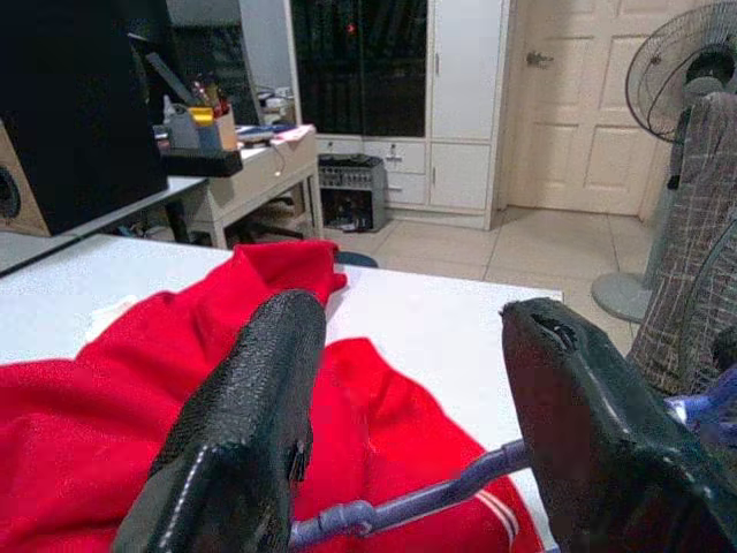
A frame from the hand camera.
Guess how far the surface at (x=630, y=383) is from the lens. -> The camera is separated from the surface at (x=630, y=383) by 7 cm.
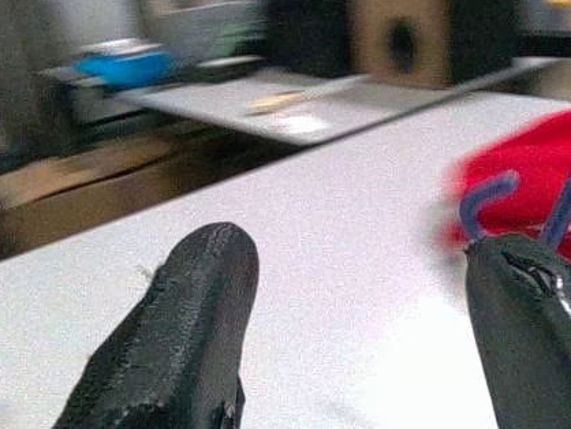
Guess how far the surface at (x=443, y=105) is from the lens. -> The camera is separated from the surface at (x=443, y=105) by 85 cm.
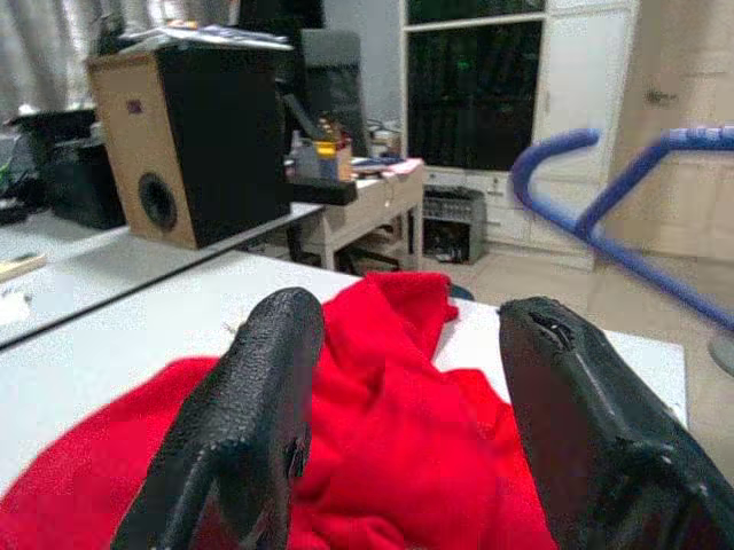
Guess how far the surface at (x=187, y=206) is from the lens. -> The camera is separated from the surface at (x=187, y=206) by 79 cm.
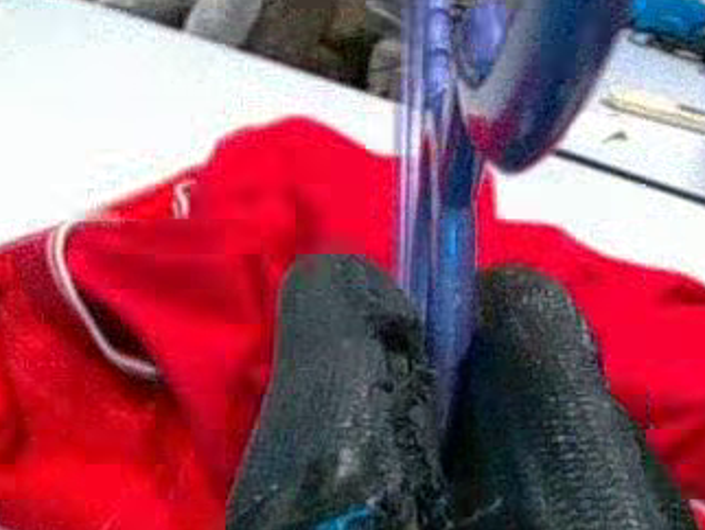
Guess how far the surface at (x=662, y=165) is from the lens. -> The camera is separated from the surface at (x=662, y=165) by 87 cm.
